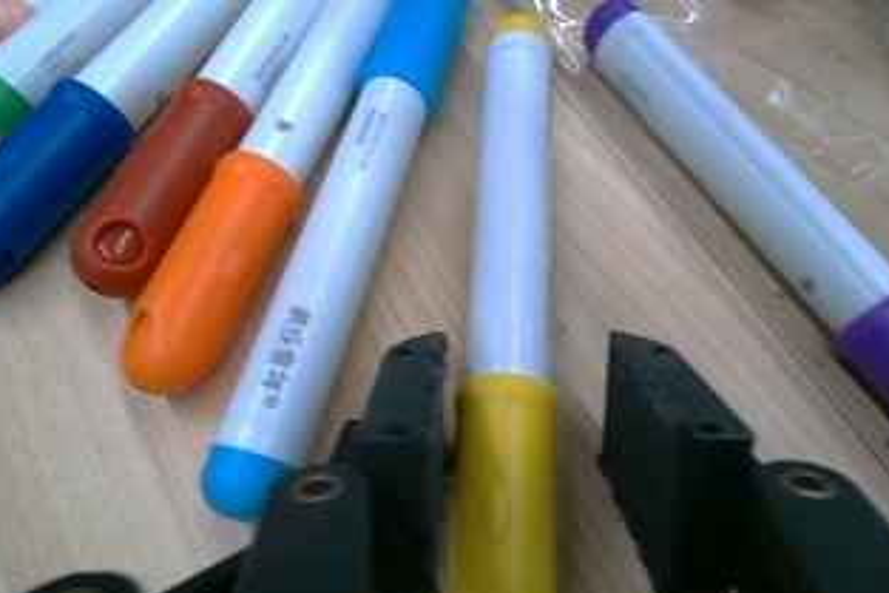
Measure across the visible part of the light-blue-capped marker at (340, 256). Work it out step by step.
Physical size ≈ 1.4 cm
Edges: (300, 240), (371, 268)
Size in pixels = √((371 − 300)² + (268 − 240)²) = 76 px
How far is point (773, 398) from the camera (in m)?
0.11
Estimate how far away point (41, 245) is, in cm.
12.7
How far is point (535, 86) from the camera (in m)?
0.13
